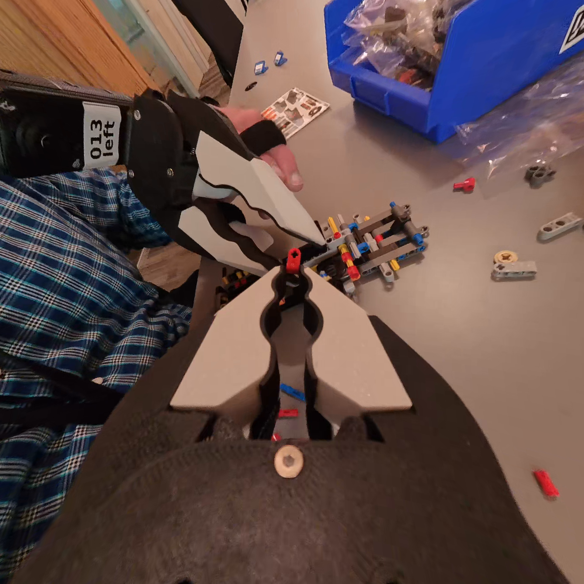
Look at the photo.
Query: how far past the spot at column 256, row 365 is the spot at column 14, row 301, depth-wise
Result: 4.5 inches
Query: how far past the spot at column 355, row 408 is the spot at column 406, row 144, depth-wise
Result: 8.3 inches
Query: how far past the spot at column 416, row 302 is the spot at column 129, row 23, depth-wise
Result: 116.8 inches
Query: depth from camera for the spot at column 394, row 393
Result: 2.6 inches
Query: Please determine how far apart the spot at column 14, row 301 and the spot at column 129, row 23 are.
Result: 194.5 inches
